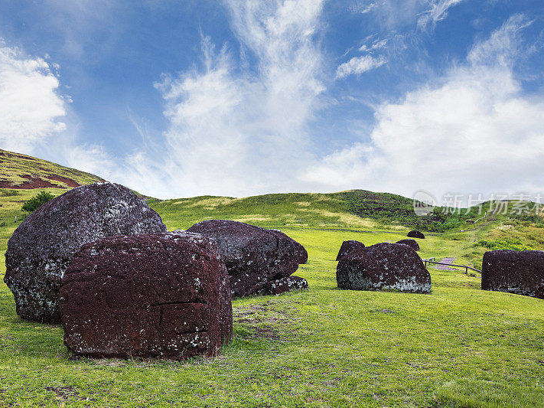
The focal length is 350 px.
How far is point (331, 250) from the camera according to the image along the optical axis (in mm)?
45542

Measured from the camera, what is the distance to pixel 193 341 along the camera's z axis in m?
8.33

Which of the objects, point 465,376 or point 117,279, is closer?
point 465,376

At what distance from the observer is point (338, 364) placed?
7.83 metres

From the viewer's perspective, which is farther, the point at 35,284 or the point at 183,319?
the point at 35,284

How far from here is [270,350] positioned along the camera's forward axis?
30.2ft

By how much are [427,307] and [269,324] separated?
7.08 metres

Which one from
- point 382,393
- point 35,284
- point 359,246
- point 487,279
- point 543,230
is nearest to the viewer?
point 382,393

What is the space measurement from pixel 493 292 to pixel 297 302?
13.8 m

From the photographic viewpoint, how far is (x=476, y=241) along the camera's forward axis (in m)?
58.3

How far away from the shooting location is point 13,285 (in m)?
12.0

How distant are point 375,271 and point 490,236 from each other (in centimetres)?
5335

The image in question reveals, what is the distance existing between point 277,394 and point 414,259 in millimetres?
15277

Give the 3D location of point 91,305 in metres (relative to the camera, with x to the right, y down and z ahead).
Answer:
(-4.30, 2.42, 8.37)

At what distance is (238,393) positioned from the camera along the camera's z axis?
20.6 feet

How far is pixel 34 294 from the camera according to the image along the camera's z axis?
11.8 metres

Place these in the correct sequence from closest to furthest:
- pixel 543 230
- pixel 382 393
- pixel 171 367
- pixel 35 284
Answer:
pixel 382 393
pixel 171 367
pixel 35 284
pixel 543 230

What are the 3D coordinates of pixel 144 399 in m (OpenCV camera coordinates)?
(-2.15, 3.29, 5.89)

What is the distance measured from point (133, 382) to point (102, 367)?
145 centimetres

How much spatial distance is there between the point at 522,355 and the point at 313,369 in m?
5.45

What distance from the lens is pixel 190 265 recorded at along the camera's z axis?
339 inches

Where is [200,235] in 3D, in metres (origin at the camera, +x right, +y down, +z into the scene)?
(-1.96, 0.87, 9.55)

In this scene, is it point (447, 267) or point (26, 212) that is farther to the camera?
point (26, 212)
